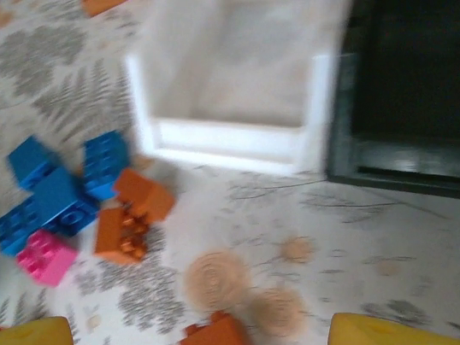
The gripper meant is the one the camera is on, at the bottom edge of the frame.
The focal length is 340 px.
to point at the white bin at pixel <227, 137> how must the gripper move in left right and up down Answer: Right 18 mm, up 24 mm.
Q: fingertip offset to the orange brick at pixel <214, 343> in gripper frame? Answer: Right 8 mm, down 63 mm, forward 53 mm.
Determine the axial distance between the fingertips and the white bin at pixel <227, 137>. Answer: 129 mm.
